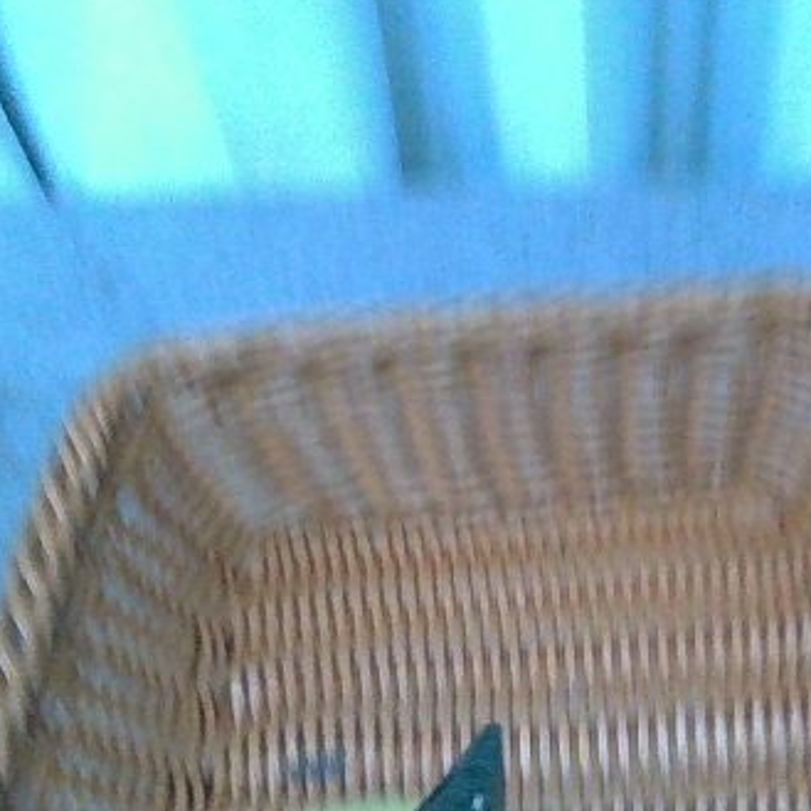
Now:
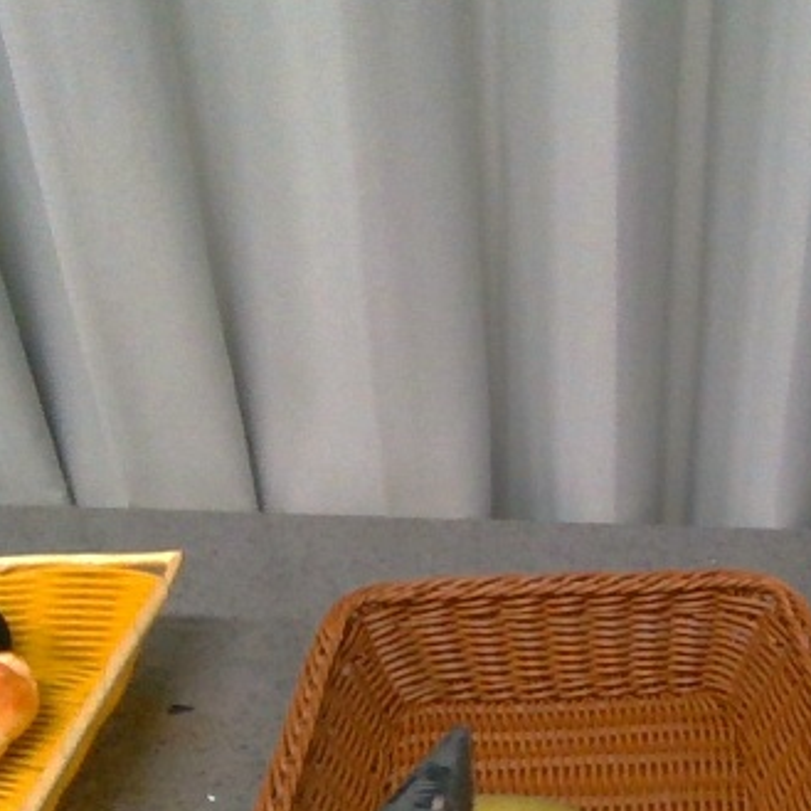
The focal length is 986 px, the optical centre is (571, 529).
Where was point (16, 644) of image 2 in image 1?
out of view
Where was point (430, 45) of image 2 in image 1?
out of view
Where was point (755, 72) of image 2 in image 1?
out of view
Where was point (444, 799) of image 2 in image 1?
on the gripper
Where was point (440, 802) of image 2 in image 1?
on the gripper
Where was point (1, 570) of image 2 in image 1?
out of view
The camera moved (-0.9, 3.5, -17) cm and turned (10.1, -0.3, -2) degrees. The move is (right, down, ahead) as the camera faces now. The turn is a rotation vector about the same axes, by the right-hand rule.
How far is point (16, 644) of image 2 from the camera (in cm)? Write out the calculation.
Match in image 1: out of view, so can't triangulate
Depth: about 54.4 cm
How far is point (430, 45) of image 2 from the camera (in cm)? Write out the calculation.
Match in image 1: out of view, so can't triangulate
Depth: about 54.6 cm
